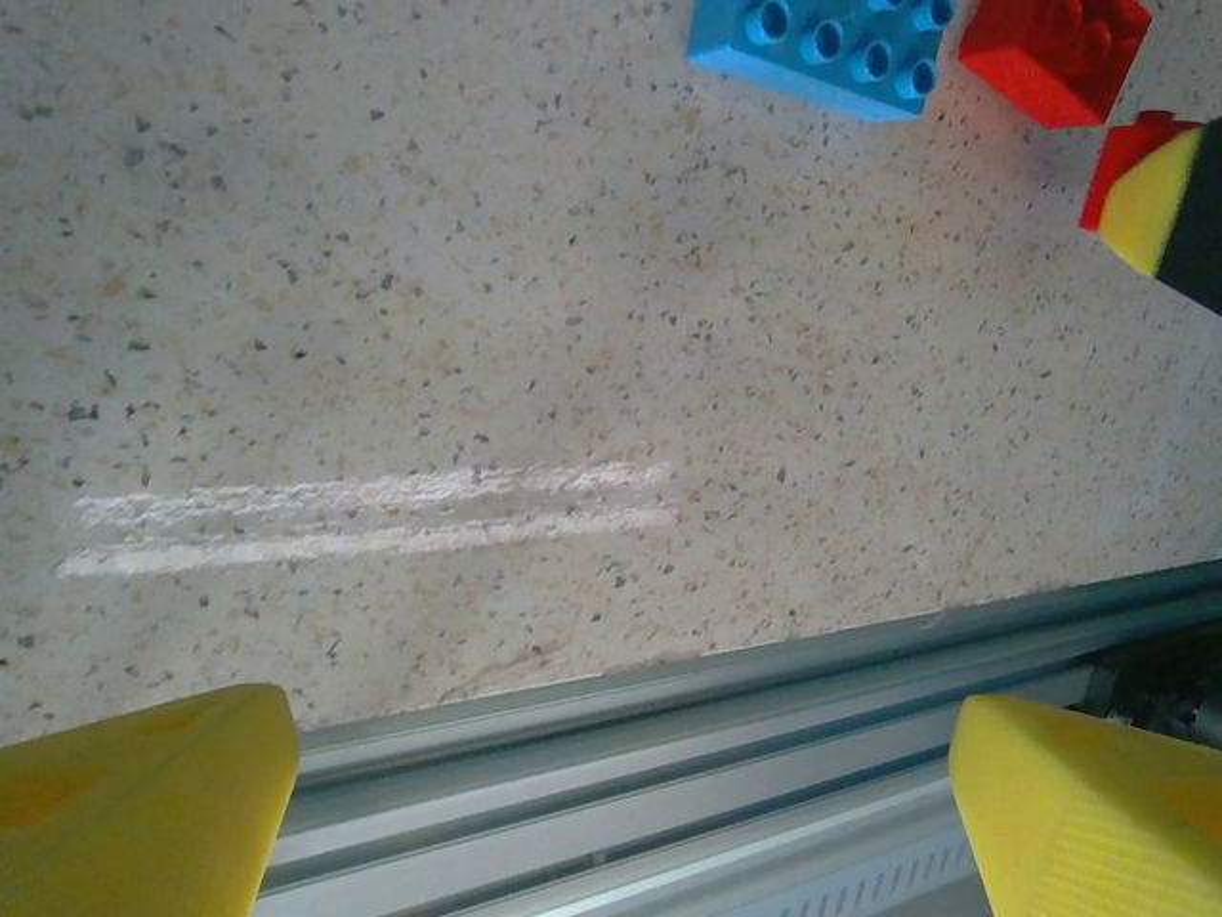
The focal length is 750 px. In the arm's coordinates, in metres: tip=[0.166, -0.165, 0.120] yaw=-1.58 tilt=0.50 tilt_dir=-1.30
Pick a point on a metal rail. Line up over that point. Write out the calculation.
Metal rail: at (669, 709)
Going straight down, the gripper lands at: (418, 466)
Offset right in the image: about 0.077 m
Offset up in the image: about -0.103 m
Image right, in the arm's axes = (cos(yaw), sin(yaw)) = (cos(-1.58), sin(-1.58)) = (-0.009, -1.000)
Image up, in the arm's axes = (-sin(yaw), cos(yaw)) = (1.000, -0.009)
Move = offset right * image right + offset up * image up = 0.077 * (-0.009, -1.000) + (-0.103) * (1.000, -0.009) = (-0.104, -0.076) m
New position = tip + move = (0.166, -0.165) + (-0.104, -0.076) = (0.062, -0.241) m
Distance to move = sqrt((-0.104)^2 + (-0.076)^2) = 0.129 m
Lined up to begin with (within 0.02 m)? 0.129 >= 0.02, so no
